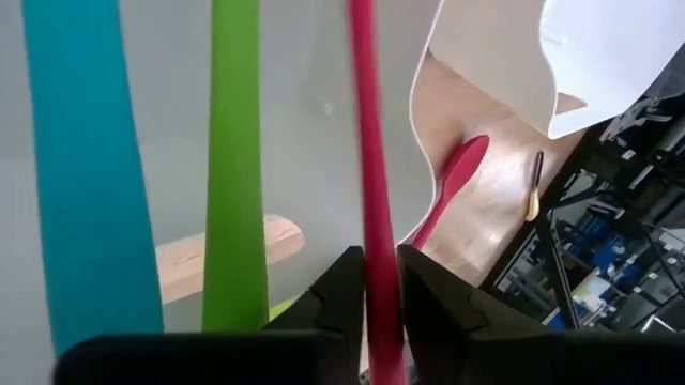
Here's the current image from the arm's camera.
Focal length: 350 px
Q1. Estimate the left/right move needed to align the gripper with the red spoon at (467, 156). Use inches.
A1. The left-right offset of the red spoon at (467, 156) with respect to the end effector is 3.5 in to the right.

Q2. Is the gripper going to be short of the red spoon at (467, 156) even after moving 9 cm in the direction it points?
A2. Yes.

